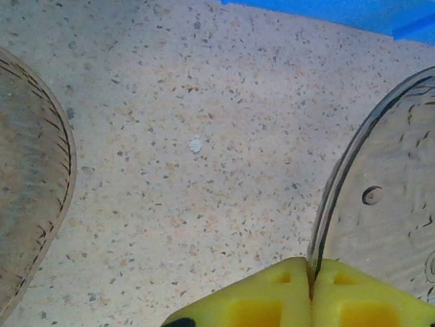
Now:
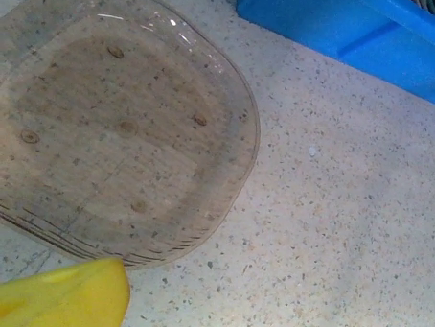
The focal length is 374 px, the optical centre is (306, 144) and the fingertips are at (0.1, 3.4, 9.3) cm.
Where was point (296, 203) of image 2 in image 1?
[175, 224]
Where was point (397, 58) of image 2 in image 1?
out of view
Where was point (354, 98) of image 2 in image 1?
[262, 53]
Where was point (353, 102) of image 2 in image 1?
[260, 59]
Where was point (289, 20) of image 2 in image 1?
out of view
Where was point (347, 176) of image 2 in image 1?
[256, 167]
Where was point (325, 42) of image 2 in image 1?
out of view
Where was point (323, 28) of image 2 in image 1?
out of view
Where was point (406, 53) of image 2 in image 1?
out of view
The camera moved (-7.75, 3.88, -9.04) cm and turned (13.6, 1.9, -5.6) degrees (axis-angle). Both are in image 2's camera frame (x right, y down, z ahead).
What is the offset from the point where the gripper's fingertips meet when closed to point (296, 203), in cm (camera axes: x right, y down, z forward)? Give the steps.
Match in image 1: (175, 224)
Lens distortion: small
With the camera's turn undone = (175, 224) rotated by (-13.6, -1.9, 5.6) degrees = (137, 310)
Shift in x = 137 - 296 = -159 px
Pixels from centre = 137 - 306 = -169 px
Depth = (focal length * move right - pixels from centre * move ahead) / shift = (374 * (-7.75) - (-169) * (-9.04)) / (-159) = (-2898.5 - 1527.76) / (-159) = -4426.26 / (-159) = 27.8 cm
Right of the camera = (x - centre x) * depth / focal length = (296 - 306) * 27.8 / 374 = -0.7 cm
Down from the camera = (y - centre y) * depth / focal length = (203 - 144) * 27.8 / 374 = 4.4 cm
Offset = (right, down, depth) - fingertips = (-0.7, 4.4, 27.8) - (0.1, 3.4, 9.3) = (-0.8, 1.0, 18.5) cm
Between the fingers? no
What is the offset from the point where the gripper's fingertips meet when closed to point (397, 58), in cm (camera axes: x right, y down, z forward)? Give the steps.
Match in image 1: out of view, so can't triangulate
Depth: about 31.9 cm
Right of the camera = (x - centre x) * depth / focal length = (397 - 306) * 31.9 / 374 = 7.8 cm
Down from the camera = (y - centre y) * depth / focal length = (58 - 144) * 31.9 / 374 = -7.3 cm
Offset = (right, down, depth) - fingertips = (7.8, -7.3, 31.9) - (0.1, 3.4, 9.3) = (7.7, -10.7, 22.6) cm
Between the fingers? no
